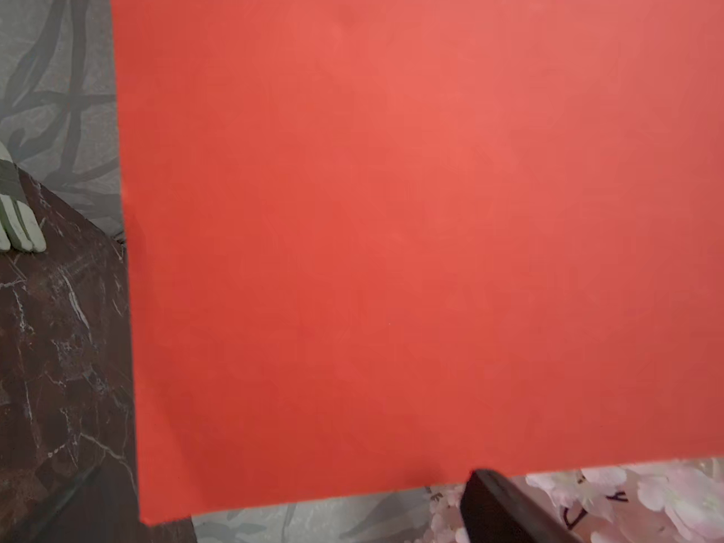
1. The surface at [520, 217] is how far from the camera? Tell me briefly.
Roughly 12.3 cm from the viewpoint.
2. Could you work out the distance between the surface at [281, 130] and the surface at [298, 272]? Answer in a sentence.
I'd say 4.0 cm.
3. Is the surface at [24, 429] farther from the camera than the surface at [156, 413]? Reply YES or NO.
YES
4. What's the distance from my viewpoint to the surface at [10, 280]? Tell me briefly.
Maybe 39.4 cm.
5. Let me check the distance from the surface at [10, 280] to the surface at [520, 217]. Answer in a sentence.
That's roughly 55.7 cm.
